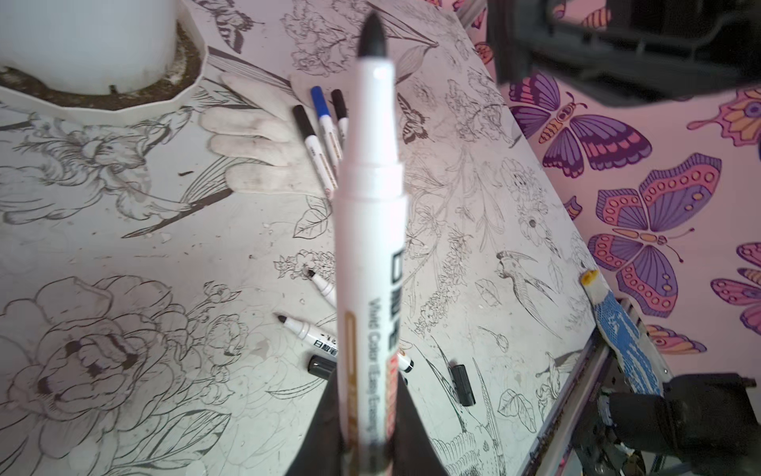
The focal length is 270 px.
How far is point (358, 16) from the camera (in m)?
0.433
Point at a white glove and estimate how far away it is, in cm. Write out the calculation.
Position in the image: (257, 134)
Edge pixels: (213, 151), (297, 129)
Span in the image = sqrt((297 - 213)^2 + (151 - 129)^2) = 87 px
Physical span: about 8.6 cm
Distance = focal length * physical span / span in the image = 270 * 8.6 / 87 = 26.7 cm
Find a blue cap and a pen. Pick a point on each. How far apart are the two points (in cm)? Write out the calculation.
Blue cap: at (318, 98), depth: about 29.1 cm
Pen: at (371, 199), depth: about 4.4 cm
Gap in the image plane: about 14.3 cm
Depth gap = 29.1 - 4.4 = 24.7 cm
Distance = sqrt(gap in the image plane^2 + depth gap^2) = sqrt(14.3^2 + 24.7^2) = 28.5 cm
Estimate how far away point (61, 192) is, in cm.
17.4
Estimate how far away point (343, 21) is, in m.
0.406
